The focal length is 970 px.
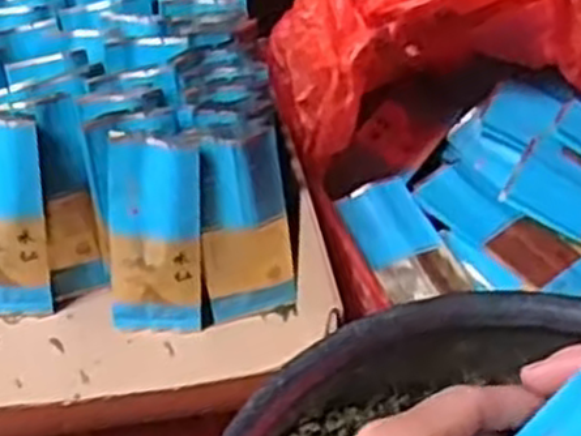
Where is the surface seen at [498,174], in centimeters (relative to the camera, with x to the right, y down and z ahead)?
(14.2, -3.0, 66.9)

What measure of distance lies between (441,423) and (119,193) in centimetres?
26.5

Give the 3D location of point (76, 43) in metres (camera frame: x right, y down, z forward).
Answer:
(-0.139, -0.113, 0.623)

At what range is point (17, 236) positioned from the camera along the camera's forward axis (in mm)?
575

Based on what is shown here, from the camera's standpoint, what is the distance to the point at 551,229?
0.65m

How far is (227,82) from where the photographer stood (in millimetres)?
586

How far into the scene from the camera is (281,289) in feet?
2.00

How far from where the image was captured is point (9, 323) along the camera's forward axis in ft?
1.96

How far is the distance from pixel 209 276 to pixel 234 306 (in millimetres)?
29

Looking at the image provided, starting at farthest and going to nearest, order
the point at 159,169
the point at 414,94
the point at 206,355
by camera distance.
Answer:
the point at 414,94 → the point at 206,355 → the point at 159,169

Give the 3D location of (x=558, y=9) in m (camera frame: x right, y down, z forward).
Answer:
(0.175, -0.136, 0.639)

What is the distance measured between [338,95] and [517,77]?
16.1cm

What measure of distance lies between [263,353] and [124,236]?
11.8 cm

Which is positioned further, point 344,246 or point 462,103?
point 462,103

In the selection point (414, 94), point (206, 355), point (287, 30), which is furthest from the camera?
point (414, 94)

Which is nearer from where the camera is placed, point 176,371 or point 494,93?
point 176,371

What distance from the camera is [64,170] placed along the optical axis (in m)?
0.59

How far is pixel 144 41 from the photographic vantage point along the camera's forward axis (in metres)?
0.62

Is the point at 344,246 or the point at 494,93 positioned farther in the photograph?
the point at 494,93

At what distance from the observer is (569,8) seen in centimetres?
64.2

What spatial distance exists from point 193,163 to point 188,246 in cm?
5.5

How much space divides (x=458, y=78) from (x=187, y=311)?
0.28 m

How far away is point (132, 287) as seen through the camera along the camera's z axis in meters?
0.58
